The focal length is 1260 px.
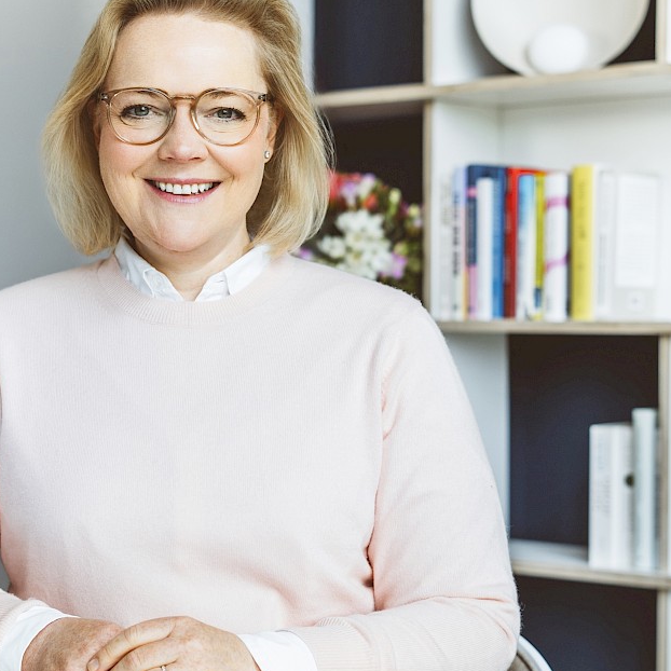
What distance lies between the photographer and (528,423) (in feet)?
8.67

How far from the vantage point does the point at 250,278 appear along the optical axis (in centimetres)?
168

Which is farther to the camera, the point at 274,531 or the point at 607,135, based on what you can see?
the point at 607,135

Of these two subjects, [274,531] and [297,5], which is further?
[297,5]

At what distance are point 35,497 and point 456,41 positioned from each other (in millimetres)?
1340

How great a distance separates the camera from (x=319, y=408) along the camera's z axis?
1558 mm

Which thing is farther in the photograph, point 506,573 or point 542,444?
point 542,444

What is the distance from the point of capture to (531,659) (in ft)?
5.20

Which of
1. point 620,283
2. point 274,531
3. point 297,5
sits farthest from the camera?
point 297,5

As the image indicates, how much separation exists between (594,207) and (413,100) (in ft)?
1.34

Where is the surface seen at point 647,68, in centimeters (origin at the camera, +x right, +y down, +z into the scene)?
(54, -46, 217)

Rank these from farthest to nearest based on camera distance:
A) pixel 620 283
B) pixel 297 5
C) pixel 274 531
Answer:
1. pixel 297 5
2. pixel 620 283
3. pixel 274 531

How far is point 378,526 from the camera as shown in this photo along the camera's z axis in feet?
5.10

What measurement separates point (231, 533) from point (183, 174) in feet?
1.50

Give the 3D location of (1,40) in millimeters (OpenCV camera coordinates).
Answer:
(-646, -571, 2440)

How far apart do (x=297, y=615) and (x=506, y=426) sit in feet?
3.90

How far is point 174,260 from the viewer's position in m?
1.67

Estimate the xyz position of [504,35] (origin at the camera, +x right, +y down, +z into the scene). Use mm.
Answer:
(330, -587, 2460)

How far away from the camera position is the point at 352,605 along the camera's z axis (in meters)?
1.57

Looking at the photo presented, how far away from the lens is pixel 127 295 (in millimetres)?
1683

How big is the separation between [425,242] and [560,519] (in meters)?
0.65

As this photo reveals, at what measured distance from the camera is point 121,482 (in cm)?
153

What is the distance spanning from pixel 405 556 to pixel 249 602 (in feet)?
0.64
